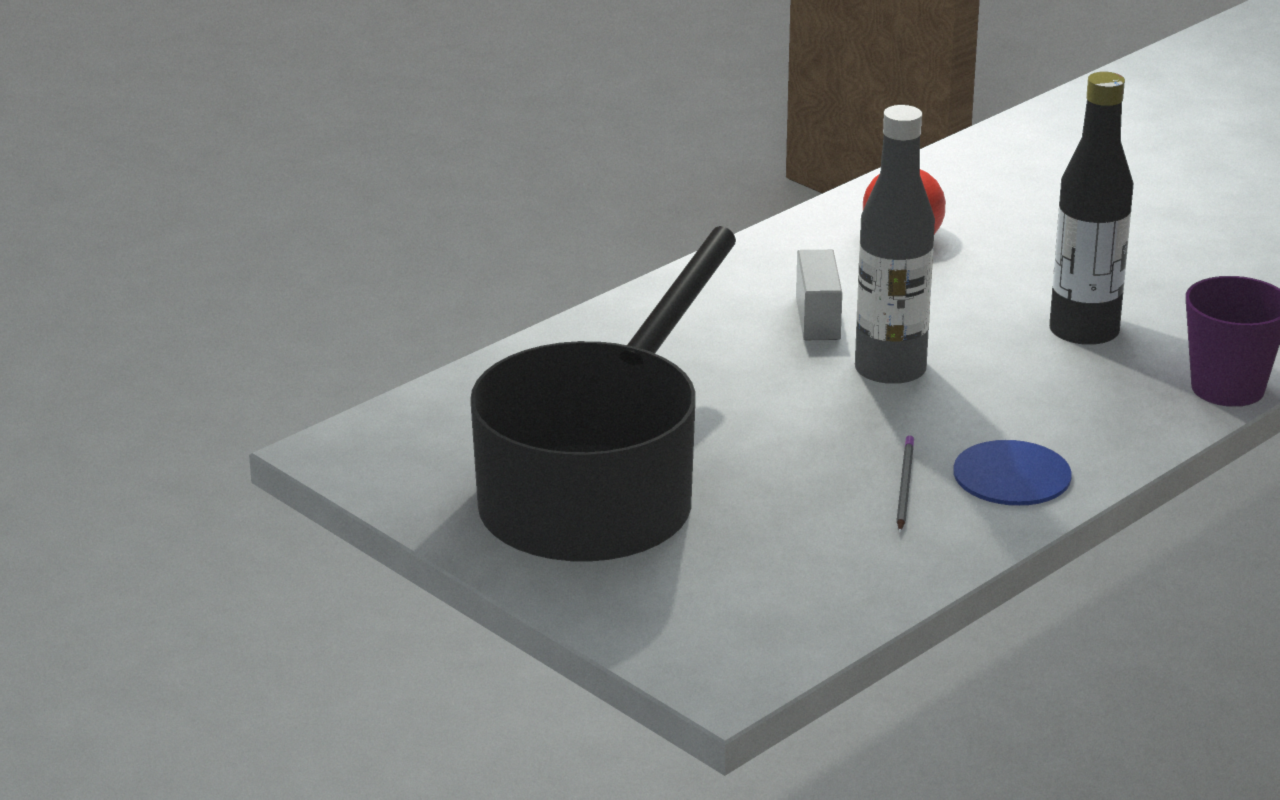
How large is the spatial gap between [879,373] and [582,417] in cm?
26.6

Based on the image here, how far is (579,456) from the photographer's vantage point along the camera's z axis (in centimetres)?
204.3

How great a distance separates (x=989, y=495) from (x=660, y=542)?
26.1 centimetres

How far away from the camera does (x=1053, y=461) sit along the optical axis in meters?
2.206

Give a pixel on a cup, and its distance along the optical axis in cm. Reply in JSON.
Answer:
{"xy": [1232, 338], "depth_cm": 224.4}

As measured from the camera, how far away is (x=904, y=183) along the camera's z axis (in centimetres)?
224.3

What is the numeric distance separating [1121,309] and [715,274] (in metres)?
0.360

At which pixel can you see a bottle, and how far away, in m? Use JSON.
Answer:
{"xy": [1093, 223], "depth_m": 2.319}

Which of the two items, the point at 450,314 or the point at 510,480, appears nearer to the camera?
the point at 510,480

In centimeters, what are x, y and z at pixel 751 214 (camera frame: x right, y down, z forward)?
(16.3, -27.1, 410.0)

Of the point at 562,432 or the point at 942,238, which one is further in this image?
the point at 942,238

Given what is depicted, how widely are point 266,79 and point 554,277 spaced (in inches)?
33.06

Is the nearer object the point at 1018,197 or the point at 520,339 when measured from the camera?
the point at 520,339

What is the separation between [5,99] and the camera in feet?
14.632

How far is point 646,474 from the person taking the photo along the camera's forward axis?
81.44 inches

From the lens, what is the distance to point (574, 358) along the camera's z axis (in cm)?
219.2

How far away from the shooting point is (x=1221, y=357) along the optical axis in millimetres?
2259

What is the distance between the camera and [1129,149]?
271.1 centimetres

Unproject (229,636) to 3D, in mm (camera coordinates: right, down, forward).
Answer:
(-465, 268, 3179)
